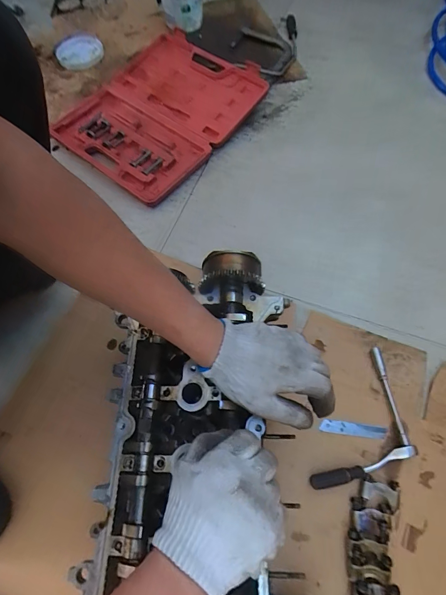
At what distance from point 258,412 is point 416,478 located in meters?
0.28

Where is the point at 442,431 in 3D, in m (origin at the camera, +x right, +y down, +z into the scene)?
(0.320, 0.195, 0.484)

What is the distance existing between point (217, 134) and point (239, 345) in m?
0.55

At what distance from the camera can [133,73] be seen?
0.81 m

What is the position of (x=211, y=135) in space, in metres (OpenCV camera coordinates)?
(-0.024, -0.350, 0.719)

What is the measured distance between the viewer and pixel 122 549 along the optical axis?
1.105 ft

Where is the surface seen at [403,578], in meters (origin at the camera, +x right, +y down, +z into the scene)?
(0.226, 0.351, 0.414)

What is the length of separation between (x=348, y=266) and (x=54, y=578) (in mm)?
649

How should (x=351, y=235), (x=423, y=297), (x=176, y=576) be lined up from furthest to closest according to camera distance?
(x=351, y=235), (x=423, y=297), (x=176, y=576)

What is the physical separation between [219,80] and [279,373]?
0.69 metres

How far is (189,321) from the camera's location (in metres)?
0.32

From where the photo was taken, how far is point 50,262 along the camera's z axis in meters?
0.27

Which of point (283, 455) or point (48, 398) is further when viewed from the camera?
point (48, 398)

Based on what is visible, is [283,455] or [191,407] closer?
[191,407]

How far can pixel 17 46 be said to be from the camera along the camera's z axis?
32.1 cm

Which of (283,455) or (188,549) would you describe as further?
(283,455)

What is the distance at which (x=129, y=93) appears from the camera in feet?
2.53

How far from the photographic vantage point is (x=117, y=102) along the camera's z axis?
770 millimetres

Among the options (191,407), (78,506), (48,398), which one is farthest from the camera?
(48,398)

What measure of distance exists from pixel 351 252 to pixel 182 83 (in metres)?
0.53

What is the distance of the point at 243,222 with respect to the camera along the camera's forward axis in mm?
650

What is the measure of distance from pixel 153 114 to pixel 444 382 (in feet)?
2.52

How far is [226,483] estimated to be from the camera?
10.70 inches
